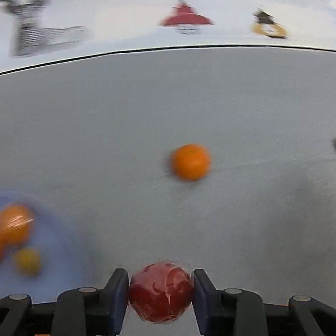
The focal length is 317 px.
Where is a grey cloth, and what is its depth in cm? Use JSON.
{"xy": [128, 108], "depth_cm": 37.0}
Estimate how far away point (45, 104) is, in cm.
37.1
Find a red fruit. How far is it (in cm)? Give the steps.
Position in the image: (161, 292)
Endpoints: (161, 262), (161, 323)
Size in pixels = 323 - 262 = 61 px
Real size: about 2.7 cm
Distance from the camera = focal length * real size / size in pixels = 317 * 2.7 / 61 = 14.0 cm
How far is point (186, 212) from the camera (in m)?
0.32
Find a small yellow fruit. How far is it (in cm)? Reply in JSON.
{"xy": [27, 261], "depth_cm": 27.0}
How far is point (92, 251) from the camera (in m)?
0.29
